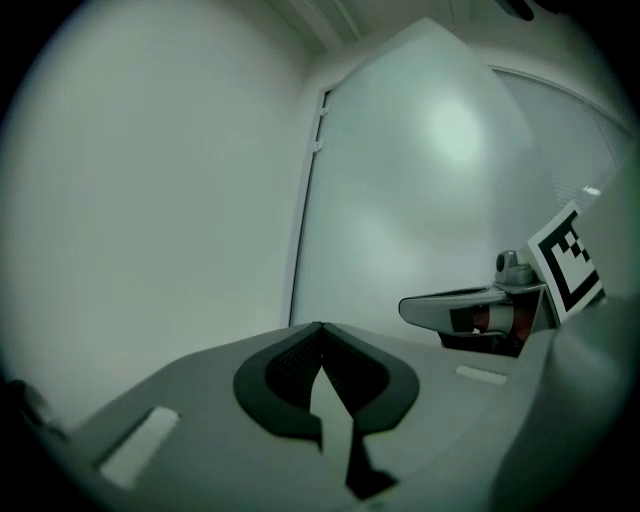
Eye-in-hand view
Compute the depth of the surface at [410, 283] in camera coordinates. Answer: 515 millimetres.
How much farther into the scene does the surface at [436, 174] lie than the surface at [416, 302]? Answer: 337 millimetres.
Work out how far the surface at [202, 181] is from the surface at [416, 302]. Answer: Best guess: 707 millimetres.
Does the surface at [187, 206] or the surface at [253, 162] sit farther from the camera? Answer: It's the surface at [253, 162].
